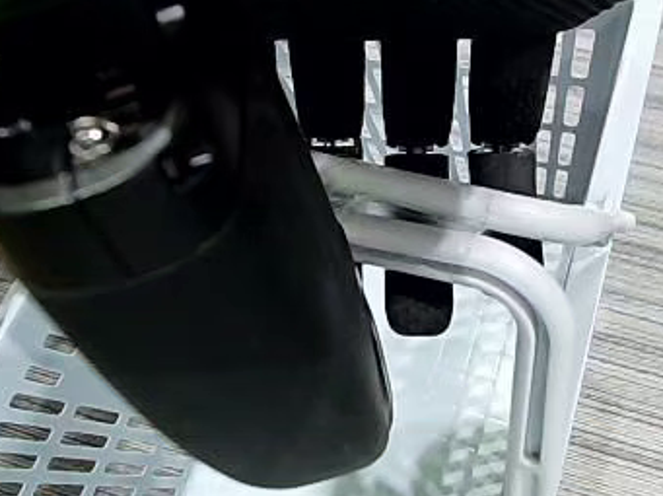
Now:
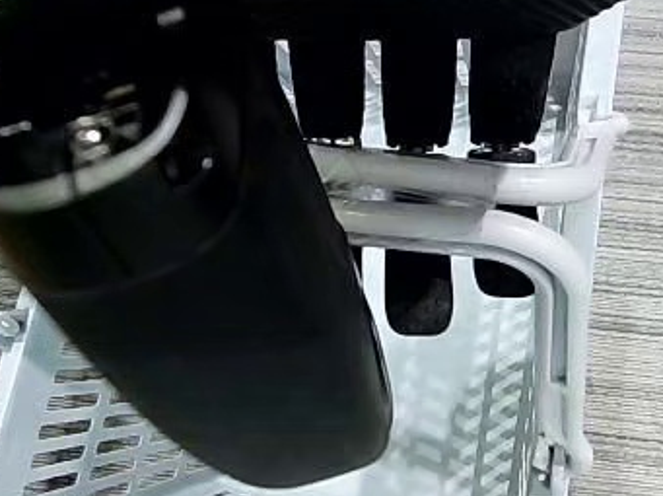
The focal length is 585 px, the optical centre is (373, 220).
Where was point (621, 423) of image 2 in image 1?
out of view
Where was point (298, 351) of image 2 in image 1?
on the gripper
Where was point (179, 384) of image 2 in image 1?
on the gripper
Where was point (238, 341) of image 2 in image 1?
on the gripper
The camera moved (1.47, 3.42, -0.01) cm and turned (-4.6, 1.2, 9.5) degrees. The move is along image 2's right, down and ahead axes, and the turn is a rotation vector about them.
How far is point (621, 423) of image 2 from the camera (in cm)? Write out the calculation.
In image 1: out of view, so can't triangulate
Estimated depth ≈ 60.7 cm
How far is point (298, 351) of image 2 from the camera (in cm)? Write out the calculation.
In image 1: it moves with the camera, so can't triangulate
Estimated depth ≈ 7.6 cm
